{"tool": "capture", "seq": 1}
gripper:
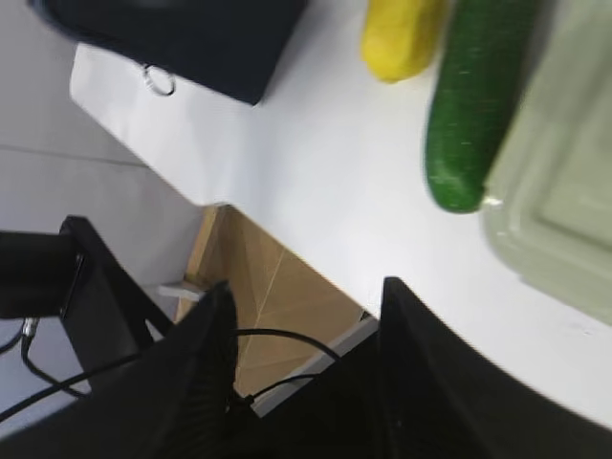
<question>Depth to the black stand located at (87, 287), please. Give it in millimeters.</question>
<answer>580mm.</answer>
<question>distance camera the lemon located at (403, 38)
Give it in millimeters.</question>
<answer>274mm.</answer>
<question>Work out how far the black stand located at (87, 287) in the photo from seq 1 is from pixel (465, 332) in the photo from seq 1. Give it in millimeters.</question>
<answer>474mm.</answer>
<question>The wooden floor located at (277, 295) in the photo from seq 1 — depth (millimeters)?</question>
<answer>1511mm.</answer>
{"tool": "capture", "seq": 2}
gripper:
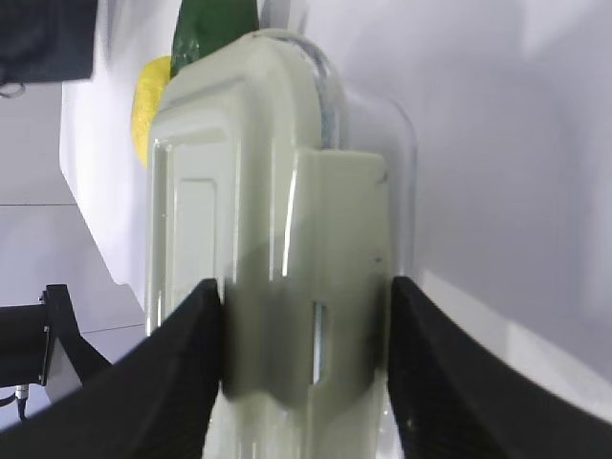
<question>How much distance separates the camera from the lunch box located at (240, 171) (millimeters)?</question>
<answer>107mm.</answer>
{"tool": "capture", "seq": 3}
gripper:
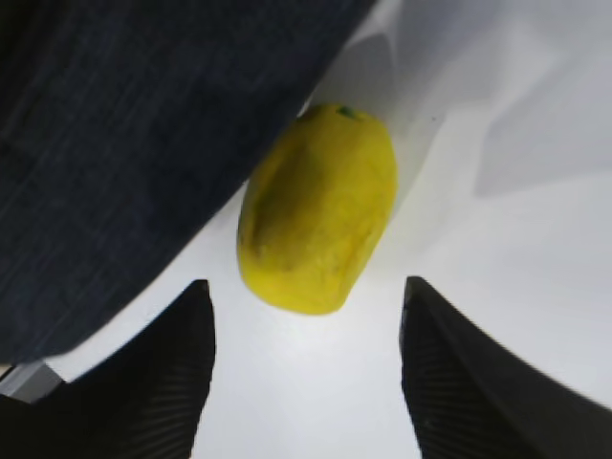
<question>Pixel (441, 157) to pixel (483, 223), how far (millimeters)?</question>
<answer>30mm.</answer>
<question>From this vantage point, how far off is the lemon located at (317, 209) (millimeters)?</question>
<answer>152mm.</answer>
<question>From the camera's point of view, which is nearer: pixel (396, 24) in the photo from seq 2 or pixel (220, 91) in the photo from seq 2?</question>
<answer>Pixel (220, 91) in the photo from seq 2.</answer>
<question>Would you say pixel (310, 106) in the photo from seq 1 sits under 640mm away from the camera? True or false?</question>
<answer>True.</answer>
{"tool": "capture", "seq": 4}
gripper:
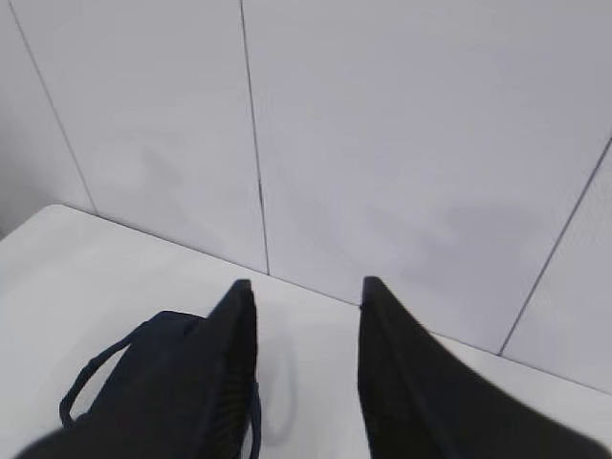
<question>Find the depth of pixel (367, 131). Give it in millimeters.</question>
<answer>503mm.</answer>
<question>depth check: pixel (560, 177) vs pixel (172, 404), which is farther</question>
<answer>Pixel (560, 177).</answer>
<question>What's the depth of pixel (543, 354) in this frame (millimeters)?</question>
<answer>618mm.</answer>
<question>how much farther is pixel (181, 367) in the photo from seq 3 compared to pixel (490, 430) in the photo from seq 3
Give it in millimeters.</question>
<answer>26mm.</answer>
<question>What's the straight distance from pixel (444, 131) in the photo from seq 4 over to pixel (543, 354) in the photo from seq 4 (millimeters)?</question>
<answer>351mm.</answer>
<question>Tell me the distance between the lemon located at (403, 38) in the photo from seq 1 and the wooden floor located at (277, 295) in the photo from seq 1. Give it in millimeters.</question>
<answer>1301mm.</answer>
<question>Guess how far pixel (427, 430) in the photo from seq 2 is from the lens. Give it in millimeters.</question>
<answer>86mm.</answer>
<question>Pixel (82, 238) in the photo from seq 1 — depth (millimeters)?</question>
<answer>603mm.</answer>
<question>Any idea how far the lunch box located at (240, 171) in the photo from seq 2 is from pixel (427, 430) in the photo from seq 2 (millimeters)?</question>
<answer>65mm.</answer>
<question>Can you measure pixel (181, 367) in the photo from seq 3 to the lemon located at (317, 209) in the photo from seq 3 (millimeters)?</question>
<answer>73mm.</answer>
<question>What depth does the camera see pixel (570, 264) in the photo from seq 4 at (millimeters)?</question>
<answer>509mm.</answer>
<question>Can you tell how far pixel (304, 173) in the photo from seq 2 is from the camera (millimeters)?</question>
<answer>97mm.</answer>
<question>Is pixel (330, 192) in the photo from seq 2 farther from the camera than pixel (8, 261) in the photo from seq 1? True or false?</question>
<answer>False.</answer>
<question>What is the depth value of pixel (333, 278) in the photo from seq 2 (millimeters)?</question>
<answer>100mm.</answer>
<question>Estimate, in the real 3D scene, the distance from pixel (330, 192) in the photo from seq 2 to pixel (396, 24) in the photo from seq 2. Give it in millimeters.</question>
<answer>87mm.</answer>
